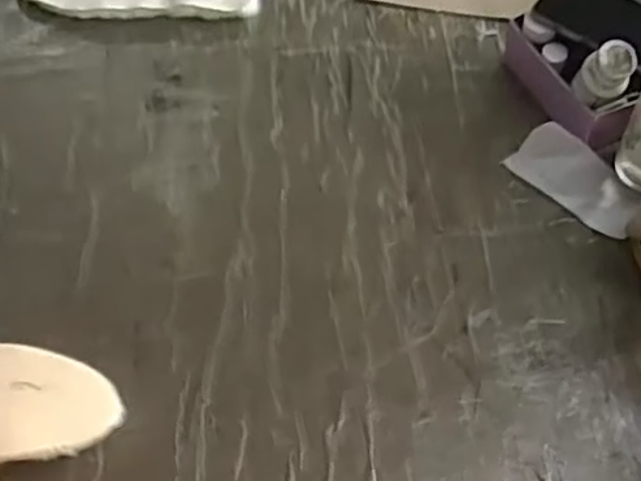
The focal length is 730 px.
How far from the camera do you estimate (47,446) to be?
591mm

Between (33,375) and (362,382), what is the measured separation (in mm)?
265

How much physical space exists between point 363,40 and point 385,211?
0.243 metres

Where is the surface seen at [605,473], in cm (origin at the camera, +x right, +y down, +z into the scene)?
(24.0, 19.6, 57.1)

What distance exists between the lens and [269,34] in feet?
2.926

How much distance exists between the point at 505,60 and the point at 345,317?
0.390m

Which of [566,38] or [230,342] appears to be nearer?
[230,342]

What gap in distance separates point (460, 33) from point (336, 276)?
378mm

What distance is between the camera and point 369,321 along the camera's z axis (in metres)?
0.673

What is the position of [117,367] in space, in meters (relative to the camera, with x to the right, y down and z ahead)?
(-0.174, 0.112, 0.653)

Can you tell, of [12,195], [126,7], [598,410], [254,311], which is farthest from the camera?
[126,7]

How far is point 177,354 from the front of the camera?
0.659m

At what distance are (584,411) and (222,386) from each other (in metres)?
0.321

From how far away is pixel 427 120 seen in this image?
818 mm

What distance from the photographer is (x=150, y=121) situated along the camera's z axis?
822mm

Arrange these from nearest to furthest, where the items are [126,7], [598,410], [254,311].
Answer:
[598,410]
[254,311]
[126,7]

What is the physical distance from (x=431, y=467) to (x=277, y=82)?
1.550 feet

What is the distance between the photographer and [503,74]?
854 mm

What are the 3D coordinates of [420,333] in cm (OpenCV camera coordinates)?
(9.3, 8.6, 66.3)

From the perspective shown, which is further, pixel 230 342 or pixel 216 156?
pixel 216 156

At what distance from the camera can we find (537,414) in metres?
0.607

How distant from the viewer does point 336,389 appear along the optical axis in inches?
24.90
